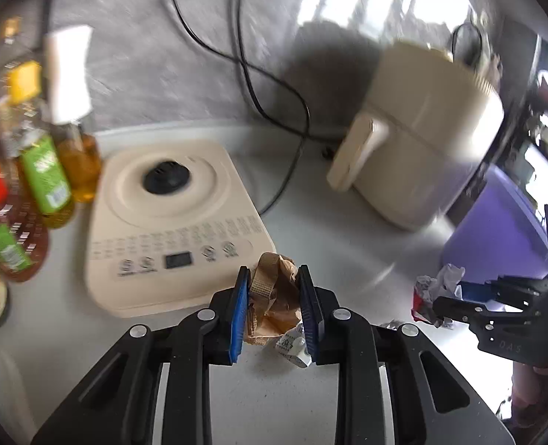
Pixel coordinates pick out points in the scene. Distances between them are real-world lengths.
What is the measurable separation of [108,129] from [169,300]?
0.824 feet

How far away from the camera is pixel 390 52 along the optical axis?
0.730ft

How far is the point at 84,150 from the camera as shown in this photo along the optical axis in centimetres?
18.1

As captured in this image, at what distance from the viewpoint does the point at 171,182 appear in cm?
22.3

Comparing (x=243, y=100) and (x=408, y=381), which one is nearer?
(x=408, y=381)

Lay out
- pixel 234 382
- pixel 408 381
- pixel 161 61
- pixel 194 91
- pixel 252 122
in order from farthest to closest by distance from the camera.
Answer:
pixel 252 122 → pixel 194 91 → pixel 161 61 → pixel 234 382 → pixel 408 381

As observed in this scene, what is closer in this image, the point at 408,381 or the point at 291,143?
the point at 408,381

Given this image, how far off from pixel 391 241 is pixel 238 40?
0.341 m

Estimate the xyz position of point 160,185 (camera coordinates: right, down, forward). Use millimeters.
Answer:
(-120, -39, 218)

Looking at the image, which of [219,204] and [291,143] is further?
[291,143]

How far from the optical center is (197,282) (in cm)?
16.3

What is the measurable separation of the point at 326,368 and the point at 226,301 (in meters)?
0.132

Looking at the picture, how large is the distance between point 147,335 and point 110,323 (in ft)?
0.422

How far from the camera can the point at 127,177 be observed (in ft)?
0.715

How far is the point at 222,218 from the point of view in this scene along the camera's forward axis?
0.212 metres

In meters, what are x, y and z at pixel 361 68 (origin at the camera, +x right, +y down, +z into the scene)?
(0.156, -0.272, 0.313)

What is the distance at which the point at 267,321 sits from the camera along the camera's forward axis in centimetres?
12.1

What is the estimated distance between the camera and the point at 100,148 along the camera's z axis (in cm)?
23.1

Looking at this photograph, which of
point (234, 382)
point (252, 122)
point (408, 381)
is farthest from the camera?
point (252, 122)

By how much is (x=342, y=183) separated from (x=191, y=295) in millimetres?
229

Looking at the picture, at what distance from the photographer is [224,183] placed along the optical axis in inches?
9.77

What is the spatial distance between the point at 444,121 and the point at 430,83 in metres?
0.050

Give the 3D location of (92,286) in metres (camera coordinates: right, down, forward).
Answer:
(-0.142, 0.052, 0.131)
